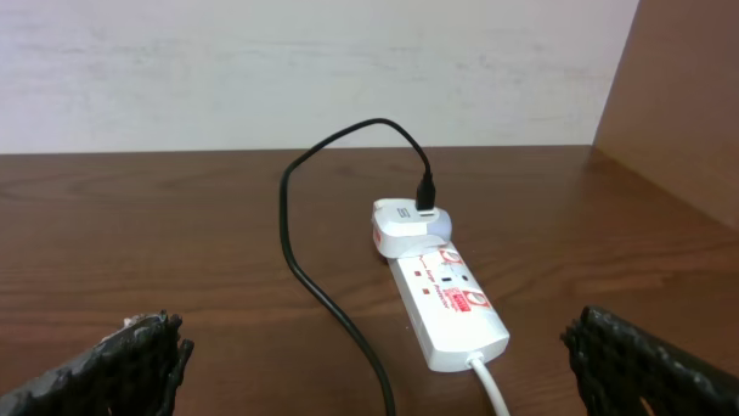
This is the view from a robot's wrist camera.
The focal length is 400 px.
At what distance from the camera does the white adapter seen at <405, 226> appear? 34.6 cm.
In terms of depth, which comes first from the camera: the socket seen at <449, 301> or the brown side wall seen at <698, 97>? The socket.
what depth is the point at <128, 224> at 41.1 cm.
Which of the point at <672, 264> and the point at <134, 40> is the camera farther from? The point at <134, 40>.
What's the depth of the point at <562, 40> in this frame? 61.9 cm.
What's the camera depth reading for the point at <276, 88>? 55.7 cm.
What's the depth to the point at <709, 134>? 52.1 cm.
